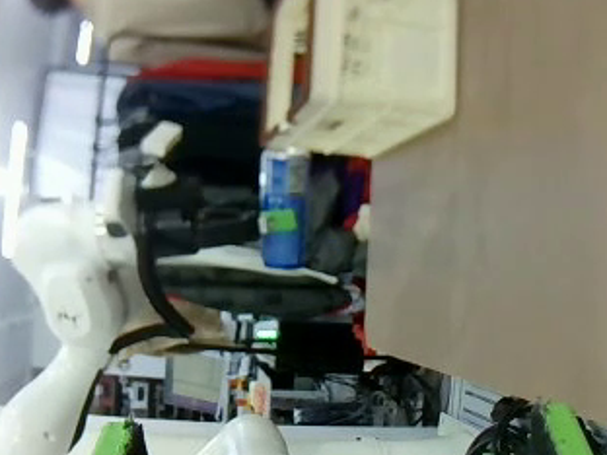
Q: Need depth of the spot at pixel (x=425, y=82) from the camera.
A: 88.1 centimeters from the camera.
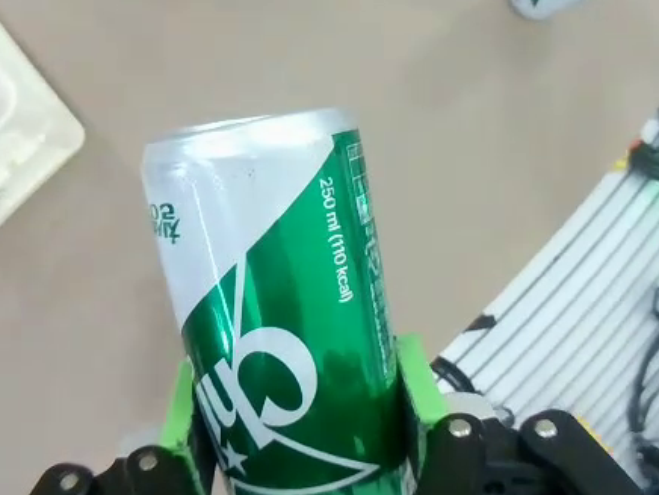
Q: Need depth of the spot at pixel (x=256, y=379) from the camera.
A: 11.5 centimeters from the camera.
